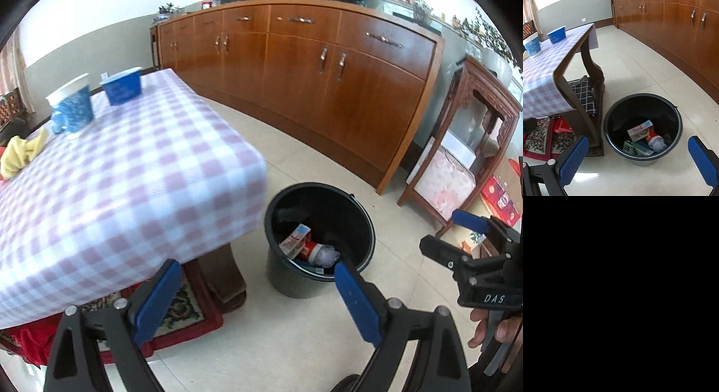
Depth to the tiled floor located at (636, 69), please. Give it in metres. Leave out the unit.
0.976
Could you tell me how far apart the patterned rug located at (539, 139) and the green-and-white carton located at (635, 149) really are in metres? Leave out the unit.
0.501
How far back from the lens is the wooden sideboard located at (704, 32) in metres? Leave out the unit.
0.507
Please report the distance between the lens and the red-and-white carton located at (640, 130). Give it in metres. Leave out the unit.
0.480
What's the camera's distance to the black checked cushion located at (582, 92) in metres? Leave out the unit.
0.672
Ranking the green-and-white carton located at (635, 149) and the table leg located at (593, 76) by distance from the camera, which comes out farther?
table leg
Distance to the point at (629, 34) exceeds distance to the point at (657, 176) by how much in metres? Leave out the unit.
1.275
